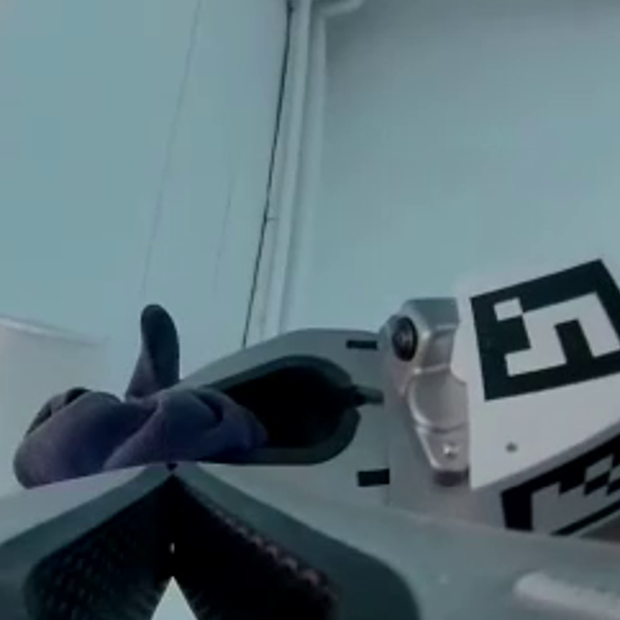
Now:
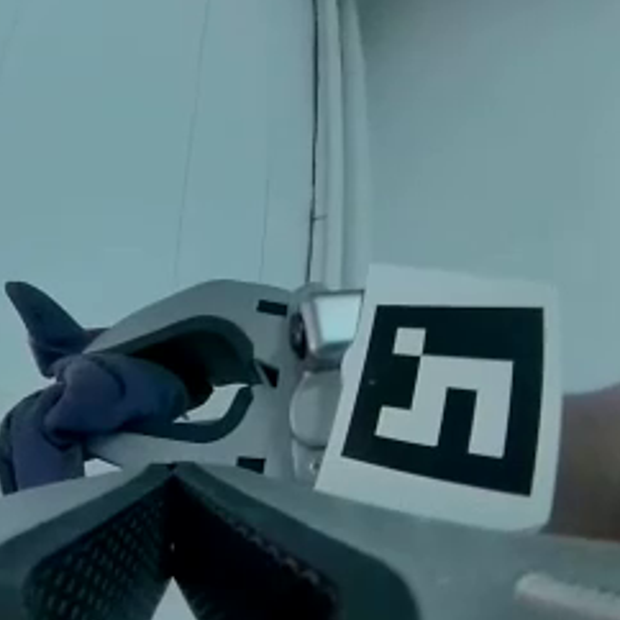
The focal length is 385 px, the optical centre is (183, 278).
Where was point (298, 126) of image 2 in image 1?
[261, 136]
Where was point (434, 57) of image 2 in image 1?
[389, 86]
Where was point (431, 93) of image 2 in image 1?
[382, 118]
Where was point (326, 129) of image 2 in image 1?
[286, 141]
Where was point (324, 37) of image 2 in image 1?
[293, 55]
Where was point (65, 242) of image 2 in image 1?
[60, 224]
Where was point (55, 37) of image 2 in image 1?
[64, 40]
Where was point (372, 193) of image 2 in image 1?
[320, 201]
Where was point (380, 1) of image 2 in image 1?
[348, 26]
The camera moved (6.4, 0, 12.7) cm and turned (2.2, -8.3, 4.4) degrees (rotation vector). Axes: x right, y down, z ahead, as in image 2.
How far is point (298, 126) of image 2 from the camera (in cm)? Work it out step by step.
In image 1: (261, 136)
Lens distortion: too large to triangulate
Estimated depth ≈ 114.0 cm
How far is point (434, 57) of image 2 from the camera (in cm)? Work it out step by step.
In image 1: (389, 86)
Lens distortion: too large to triangulate
Estimated depth ≈ 115.4 cm
